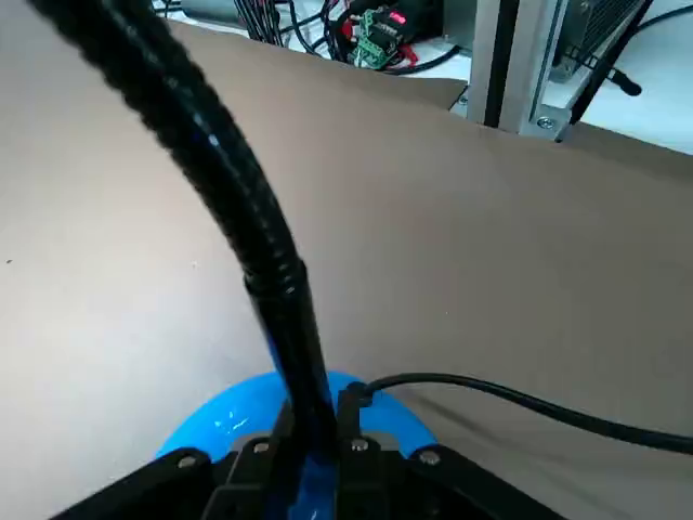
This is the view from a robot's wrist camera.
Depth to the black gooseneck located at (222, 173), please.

approx. 5.9 centimeters

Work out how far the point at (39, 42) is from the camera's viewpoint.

approx. 51.4 centimeters

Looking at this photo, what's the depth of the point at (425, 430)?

approx. 17.7 centimeters

